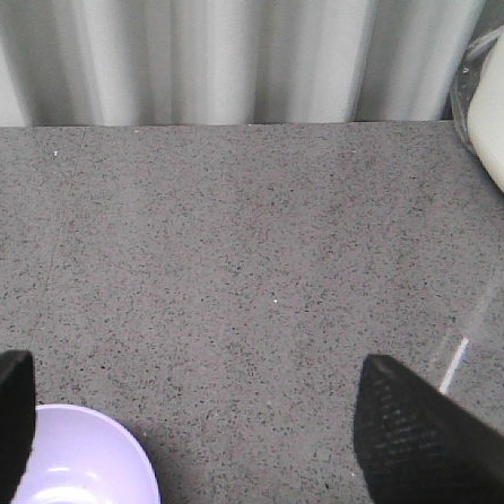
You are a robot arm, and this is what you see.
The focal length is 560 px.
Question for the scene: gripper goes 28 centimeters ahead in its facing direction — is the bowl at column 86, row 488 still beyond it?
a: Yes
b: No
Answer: b
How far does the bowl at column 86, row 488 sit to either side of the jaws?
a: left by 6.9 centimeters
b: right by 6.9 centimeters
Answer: a
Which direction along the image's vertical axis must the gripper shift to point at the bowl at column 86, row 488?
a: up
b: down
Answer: b
